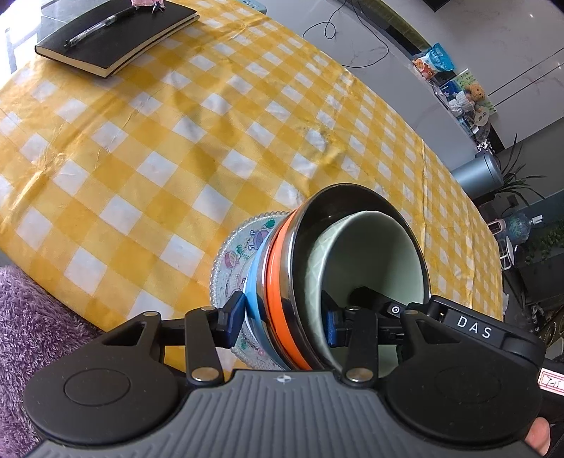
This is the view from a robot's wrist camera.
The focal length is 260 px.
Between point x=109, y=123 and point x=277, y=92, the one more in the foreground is point x=109, y=123.
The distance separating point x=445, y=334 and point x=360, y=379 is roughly 0.043 m.
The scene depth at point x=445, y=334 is 0.076 m.
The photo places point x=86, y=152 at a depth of 0.180 m.
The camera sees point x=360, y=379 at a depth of 0.057 m.
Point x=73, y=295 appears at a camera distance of 0.148 m.
